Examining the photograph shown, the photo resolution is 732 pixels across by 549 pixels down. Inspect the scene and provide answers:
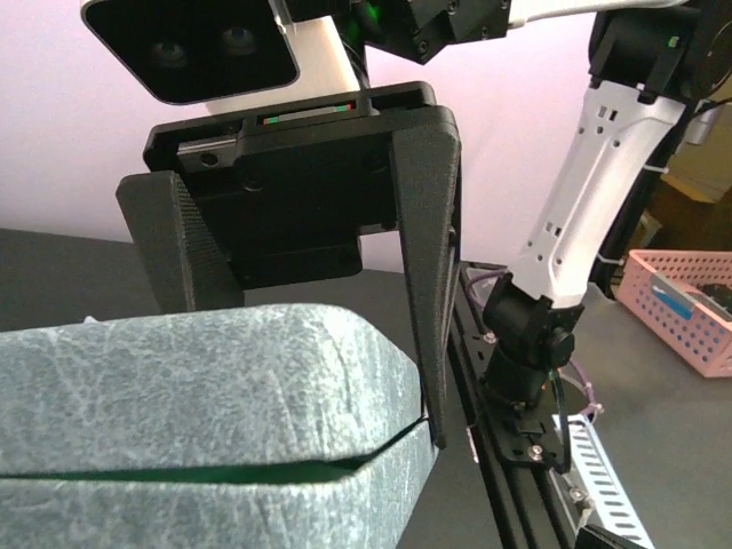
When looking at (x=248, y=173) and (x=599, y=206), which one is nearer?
(x=248, y=173)

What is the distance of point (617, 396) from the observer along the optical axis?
60.0 centimetres

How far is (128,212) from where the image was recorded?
15.2 cm

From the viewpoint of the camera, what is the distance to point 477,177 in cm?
77.2

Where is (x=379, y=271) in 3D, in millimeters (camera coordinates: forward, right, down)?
(766, 20, -4)

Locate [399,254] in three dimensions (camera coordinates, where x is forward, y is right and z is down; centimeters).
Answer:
(81.2, 5.4, -3.3)

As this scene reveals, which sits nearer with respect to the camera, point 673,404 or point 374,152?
point 374,152

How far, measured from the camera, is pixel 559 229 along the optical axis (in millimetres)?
442

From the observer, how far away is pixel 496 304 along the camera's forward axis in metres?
0.494

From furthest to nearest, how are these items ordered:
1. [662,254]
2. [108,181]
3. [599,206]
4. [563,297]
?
1. [662,254]
2. [108,181]
3. [563,297]
4. [599,206]

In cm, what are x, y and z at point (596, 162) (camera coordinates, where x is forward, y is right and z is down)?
(41.1, 19.0, -9.2)

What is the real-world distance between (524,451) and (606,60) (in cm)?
36.0

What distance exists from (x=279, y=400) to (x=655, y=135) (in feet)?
1.422

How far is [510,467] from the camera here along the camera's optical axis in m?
0.483

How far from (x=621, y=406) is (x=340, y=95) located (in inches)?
22.29

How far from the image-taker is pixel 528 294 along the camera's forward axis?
470mm

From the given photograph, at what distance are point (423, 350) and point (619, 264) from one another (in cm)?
77.4

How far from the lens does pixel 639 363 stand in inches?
26.26

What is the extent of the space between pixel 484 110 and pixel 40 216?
2.247 feet

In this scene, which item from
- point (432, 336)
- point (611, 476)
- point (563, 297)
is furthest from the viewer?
point (611, 476)

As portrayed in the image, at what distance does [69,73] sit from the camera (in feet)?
2.130

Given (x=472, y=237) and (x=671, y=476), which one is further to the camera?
(x=472, y=237)

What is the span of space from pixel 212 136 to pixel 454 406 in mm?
451
